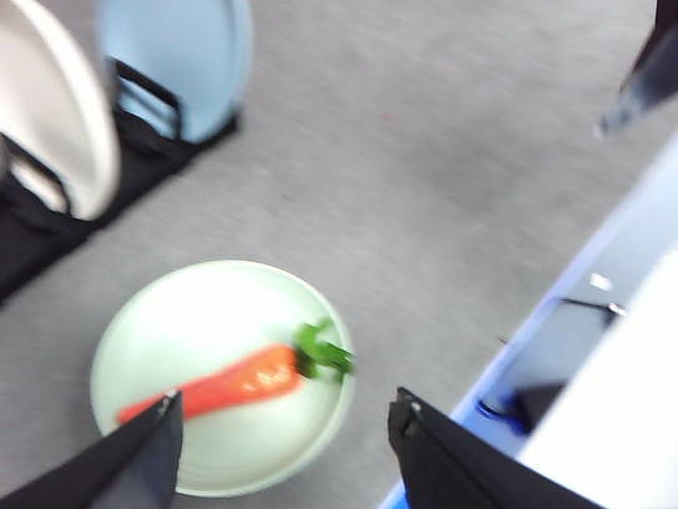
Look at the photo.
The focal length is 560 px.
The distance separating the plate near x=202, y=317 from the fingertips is 37.0 centimeters.
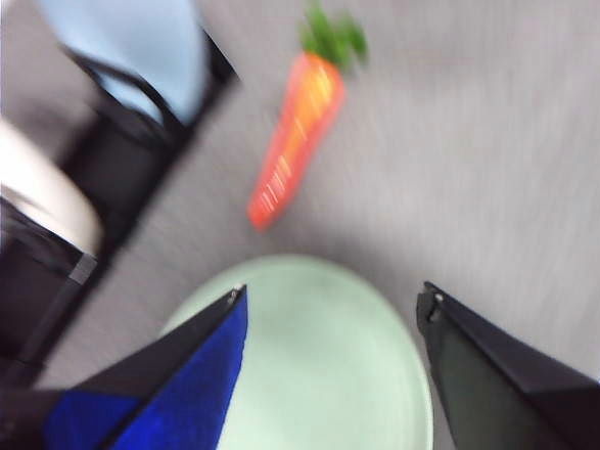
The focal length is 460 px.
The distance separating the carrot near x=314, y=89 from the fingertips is 27.6 centimeters.
